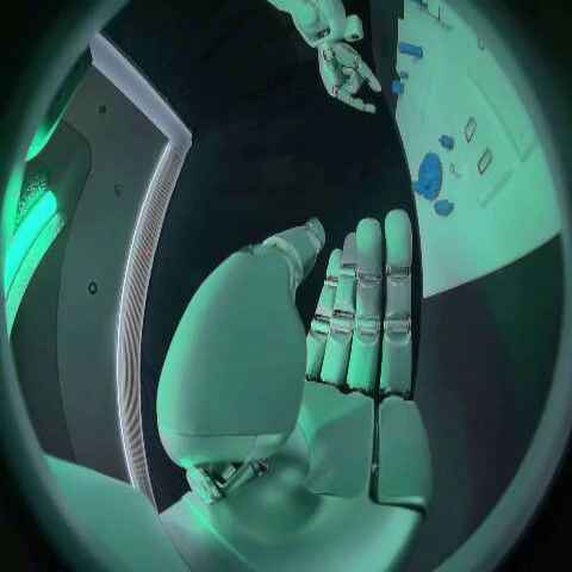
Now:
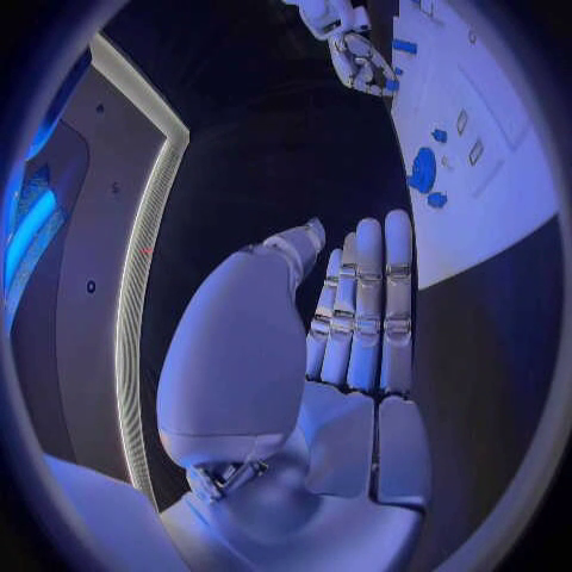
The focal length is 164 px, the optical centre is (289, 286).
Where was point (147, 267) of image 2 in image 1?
[148, 269]
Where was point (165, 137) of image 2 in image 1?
[167, 139]
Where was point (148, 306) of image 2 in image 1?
[149, 308]
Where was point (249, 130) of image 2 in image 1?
[252, 132]
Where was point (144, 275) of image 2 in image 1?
[145, 277]
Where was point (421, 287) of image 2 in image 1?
[426, 295]
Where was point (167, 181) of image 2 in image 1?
[169, 183]
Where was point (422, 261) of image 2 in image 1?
[427, 268]
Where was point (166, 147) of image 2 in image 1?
[168, 149]
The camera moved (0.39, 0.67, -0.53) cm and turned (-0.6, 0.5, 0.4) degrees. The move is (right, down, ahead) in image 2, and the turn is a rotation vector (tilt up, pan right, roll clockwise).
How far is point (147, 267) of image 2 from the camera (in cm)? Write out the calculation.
Match in image 1: (148, 269)
Lens distortion: too large to triangulate
Depth by eye ~ 102.9 cm
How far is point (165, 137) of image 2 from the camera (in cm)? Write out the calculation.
Match in image 1: (167, 139)
Lens distortion: too large to triangulate
Depth by eye ~ 123.0 cm
